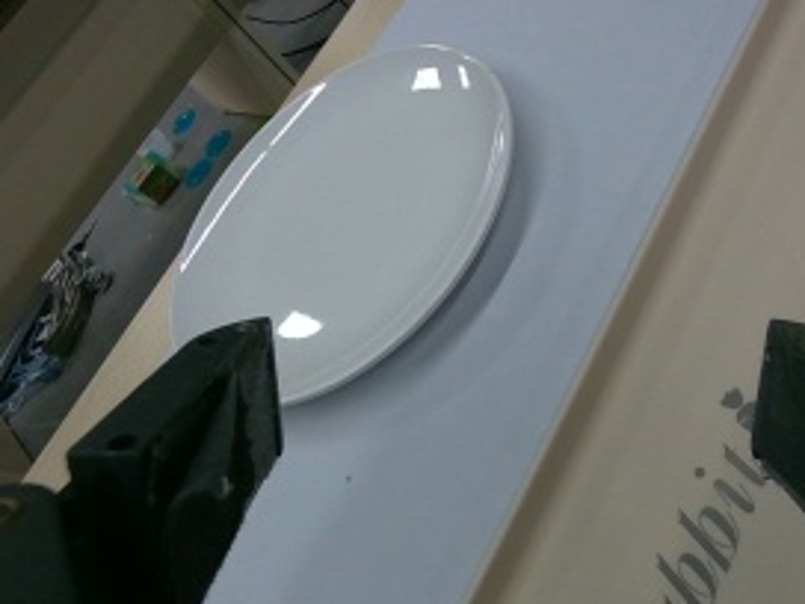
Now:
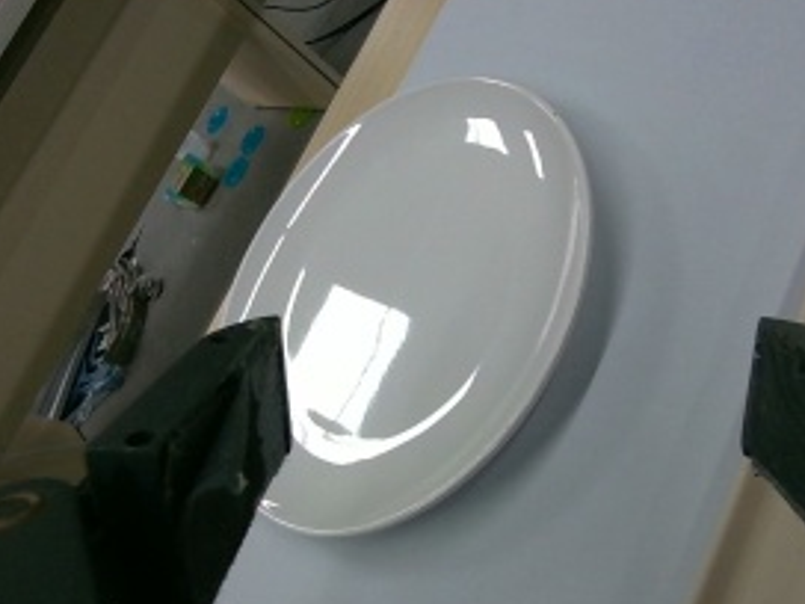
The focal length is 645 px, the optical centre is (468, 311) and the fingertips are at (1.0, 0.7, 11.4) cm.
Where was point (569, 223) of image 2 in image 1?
[492, 150]
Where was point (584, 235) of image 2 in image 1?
[504, 159]
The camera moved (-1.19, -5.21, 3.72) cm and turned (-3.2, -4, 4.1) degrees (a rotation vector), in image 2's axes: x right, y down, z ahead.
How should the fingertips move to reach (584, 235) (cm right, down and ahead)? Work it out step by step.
Same point in image 1: (504, 159)
Lens distortion: small
Without the rotation = (504, 159) rotated by (3.2, 4, -4.1) degrees = (538, 116)
Parallax in y = 116 − 235 = -119 px
Pixels from centre = 116 − 311 = -195 px
Depth = (focal length × move down − pixels from centre × move ahead) / parallax = (645 × (-5.21) − (-195) × 3.72) / (-119) = (-3360.45 − (-725.4)) / (-119) = -2635.05 / (-119) = 22.1 cm
Right of the camera = (x − centre x) × depth / focal length = (584 − 468) × 22.1 / 645 = 4.0 cm
Down from the camera = (y − centre y) × depth / focal length = (235 − 311) × 22.1 / 645 = -2.6 cm
From the fingertips = (right, down, depth) − fingertips = (4.0, -2.6, 22.1) − (1.0, 0.7, 11.4) = (3.0, -3.3, 10.7) cm
Would the fingertips close on that exact spot? no
